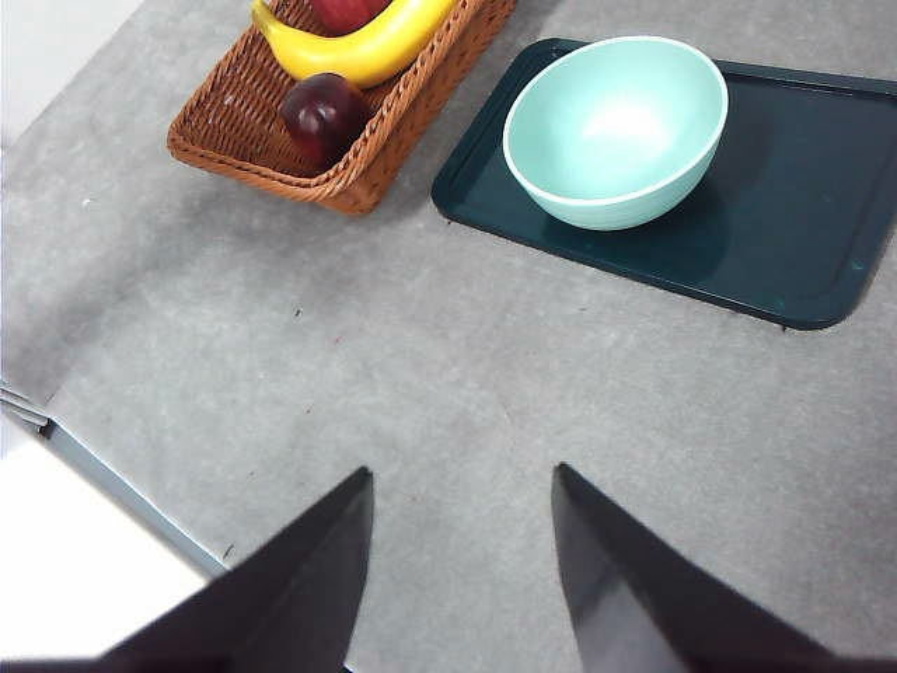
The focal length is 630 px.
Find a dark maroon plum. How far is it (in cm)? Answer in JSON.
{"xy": [324, 115], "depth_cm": 43.8}
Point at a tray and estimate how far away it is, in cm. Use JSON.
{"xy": [799, 211], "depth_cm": 34.5}
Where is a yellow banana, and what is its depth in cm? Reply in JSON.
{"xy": [367, 46], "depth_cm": 46.9}
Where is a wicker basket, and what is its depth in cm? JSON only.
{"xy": [236, 111], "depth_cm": 51.4}
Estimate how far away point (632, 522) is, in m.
0.097
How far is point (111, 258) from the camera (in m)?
0.539
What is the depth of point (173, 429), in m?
0.429
